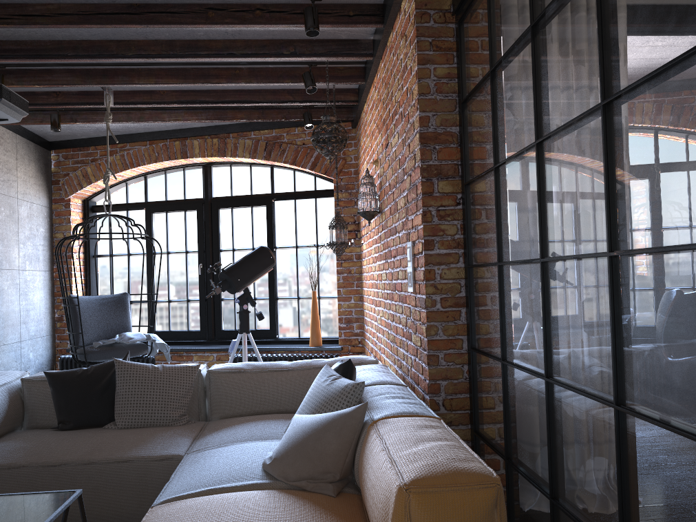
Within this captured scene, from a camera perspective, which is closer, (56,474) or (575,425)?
(575,425)

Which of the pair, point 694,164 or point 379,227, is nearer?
point 694,164

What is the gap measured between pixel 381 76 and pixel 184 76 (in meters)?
1.48

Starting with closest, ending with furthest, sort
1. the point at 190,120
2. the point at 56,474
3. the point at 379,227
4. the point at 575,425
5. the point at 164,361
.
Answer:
1. the point at 575,425
2. the point at 56,474
3. the point at 379,227
4. the point at 190,120
5. the point at 164,361

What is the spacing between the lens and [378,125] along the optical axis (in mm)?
4237

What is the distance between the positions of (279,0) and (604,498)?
2978mm

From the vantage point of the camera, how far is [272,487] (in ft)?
7.29

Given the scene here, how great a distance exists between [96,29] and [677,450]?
149 inches

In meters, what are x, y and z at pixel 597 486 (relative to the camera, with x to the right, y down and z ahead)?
(0.67, 0.60, 1.63)

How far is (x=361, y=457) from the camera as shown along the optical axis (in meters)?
2.14

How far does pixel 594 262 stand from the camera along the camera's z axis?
5.28 ft

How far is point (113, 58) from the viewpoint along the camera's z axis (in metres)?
3.90

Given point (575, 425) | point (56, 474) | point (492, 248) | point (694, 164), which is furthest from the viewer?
point (56, 474)

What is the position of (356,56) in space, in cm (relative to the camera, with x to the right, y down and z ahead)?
(5, -135, 402)

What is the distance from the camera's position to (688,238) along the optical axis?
1220mm

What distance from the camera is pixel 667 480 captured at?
1.31 m

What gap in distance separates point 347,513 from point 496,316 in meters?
0.95

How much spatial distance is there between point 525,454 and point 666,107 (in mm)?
1332

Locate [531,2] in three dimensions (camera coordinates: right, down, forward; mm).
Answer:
(588, -826, 1960)

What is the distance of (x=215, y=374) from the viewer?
11.7 ft

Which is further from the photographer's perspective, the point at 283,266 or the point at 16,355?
the point at 283,266

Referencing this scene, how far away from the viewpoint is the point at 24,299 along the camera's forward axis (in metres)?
5.80

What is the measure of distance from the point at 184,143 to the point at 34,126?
4.60ft
